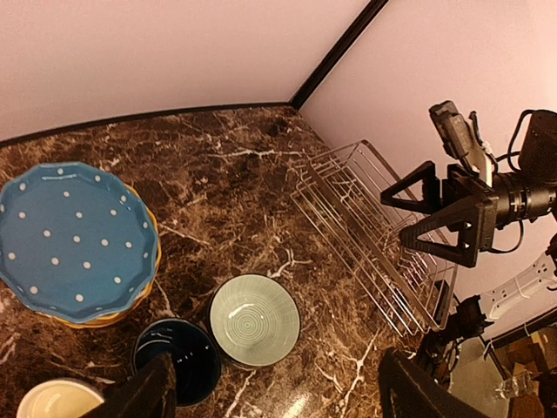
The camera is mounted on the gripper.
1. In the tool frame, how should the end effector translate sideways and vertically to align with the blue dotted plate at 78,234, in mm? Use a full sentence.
To center the blue dotted plate at 78,234 on the tool axis, the gripper moves 214 mm left and 51 mm down.
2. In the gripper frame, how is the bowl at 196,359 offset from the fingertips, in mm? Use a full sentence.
The fingertips will meet the bowl at 196,359 after a gripper-frame move of 83 mm left, 175 mm down and 134 mm forward.
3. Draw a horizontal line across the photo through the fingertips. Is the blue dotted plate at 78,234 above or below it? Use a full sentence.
In the photo, the blue dotted plate at 78,234 is above the fingertips.
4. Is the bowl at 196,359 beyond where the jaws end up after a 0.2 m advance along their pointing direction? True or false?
False
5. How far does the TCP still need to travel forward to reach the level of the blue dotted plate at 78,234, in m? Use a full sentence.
Moving straight along its axis, the tool tip reaches the level of the blue dotted plate at 78,234 after 0.181 m.
